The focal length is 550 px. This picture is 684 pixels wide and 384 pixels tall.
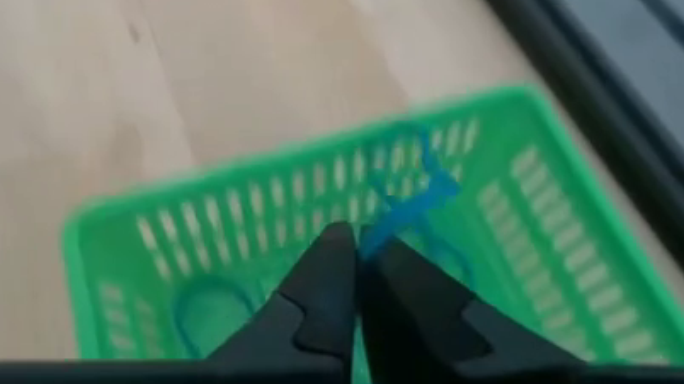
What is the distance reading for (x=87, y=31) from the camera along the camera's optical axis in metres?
0.244

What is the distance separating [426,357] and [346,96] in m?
0.186

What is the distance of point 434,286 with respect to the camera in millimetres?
79

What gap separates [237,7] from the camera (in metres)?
0.259

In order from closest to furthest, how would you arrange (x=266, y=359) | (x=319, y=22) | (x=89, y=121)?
1. (x=266, y=359)
2. (x=89, y=121)
3. (x=319, y=22)

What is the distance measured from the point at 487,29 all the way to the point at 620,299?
14.8cm

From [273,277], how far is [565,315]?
0.101 metres

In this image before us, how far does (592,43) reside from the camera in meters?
0.248

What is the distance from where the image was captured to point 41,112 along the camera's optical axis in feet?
0.736

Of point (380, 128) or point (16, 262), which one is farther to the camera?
point (16, 262)

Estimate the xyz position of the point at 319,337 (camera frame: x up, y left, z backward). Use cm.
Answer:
(-1.6, 0.3, -6.4)

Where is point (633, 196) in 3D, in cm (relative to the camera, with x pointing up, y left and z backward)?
(-0.1, -11.9, -23.4)

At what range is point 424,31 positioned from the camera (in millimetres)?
265

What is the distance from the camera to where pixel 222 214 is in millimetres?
172

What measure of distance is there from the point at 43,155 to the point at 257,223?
0.101m

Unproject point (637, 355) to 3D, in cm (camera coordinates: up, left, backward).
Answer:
(-4.8, -8.6, -17.1)

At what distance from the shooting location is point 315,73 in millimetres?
247

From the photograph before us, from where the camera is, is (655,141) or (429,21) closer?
(655,141)

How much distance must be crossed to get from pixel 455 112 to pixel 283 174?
0.059m

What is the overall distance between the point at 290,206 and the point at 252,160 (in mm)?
28

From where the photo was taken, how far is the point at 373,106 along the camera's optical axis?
0.797ft

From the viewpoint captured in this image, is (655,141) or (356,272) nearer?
(356,272)

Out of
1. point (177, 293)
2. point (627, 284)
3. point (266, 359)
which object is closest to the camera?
point (266, 359)
